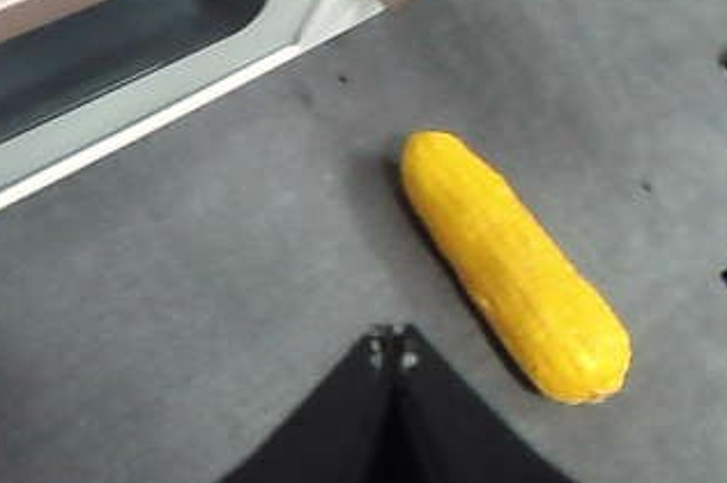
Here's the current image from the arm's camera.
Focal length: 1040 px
Please say which way the corn must be moved horizontally for it to be centred in this photo. -> Left.
Is the corn narrow enough for a 30 mm grip? -> No.
